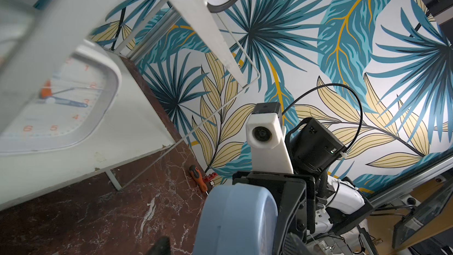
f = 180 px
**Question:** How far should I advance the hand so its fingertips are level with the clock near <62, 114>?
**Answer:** It's 7.9 cm.

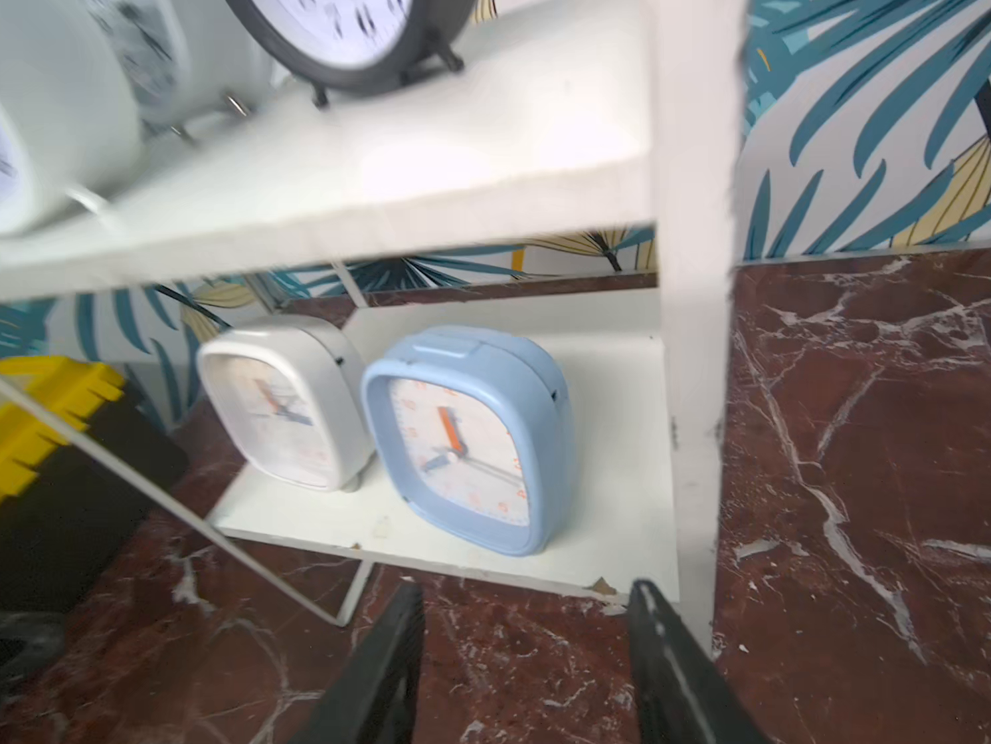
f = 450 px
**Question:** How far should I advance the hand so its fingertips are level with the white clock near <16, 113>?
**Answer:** It's 8.4 cm.

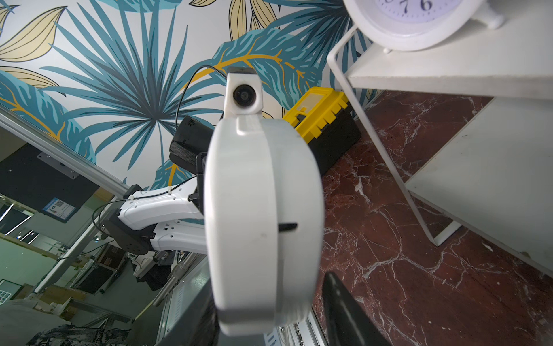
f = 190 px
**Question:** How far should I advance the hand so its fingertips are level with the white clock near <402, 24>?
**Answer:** It's 9.5 cm.

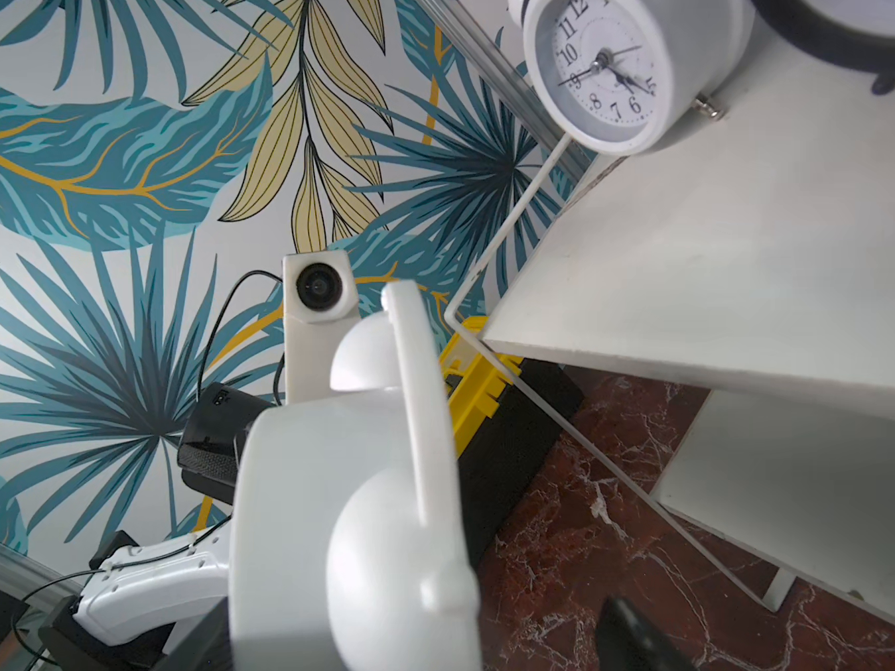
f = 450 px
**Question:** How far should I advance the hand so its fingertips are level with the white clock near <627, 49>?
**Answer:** It's 16.5 cm.

